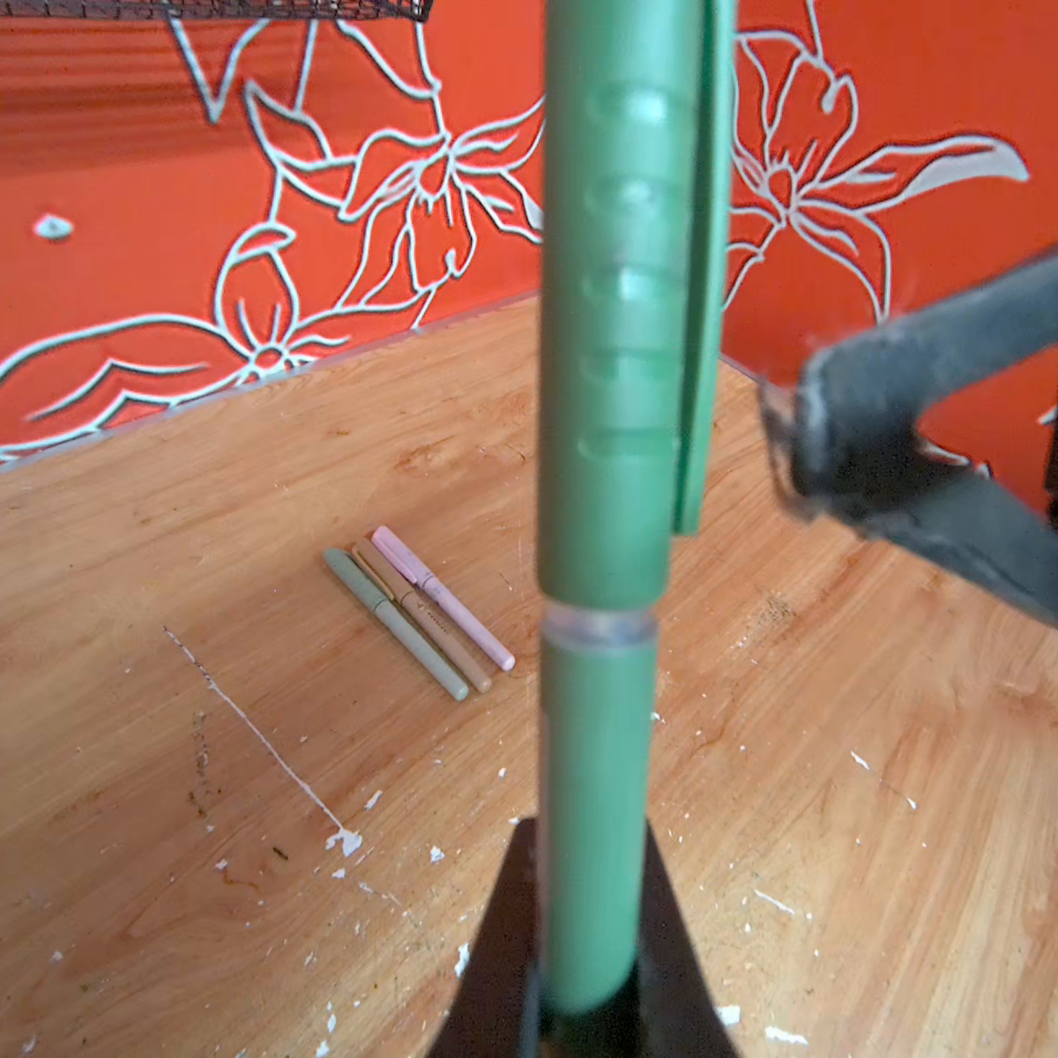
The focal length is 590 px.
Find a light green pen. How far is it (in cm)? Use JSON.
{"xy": [635, 60], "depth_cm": 4.5}
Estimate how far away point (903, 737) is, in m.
0.382
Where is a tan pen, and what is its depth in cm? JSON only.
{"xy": [399, 589], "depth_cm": 39.3}
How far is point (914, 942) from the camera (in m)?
0.304
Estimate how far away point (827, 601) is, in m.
0.451
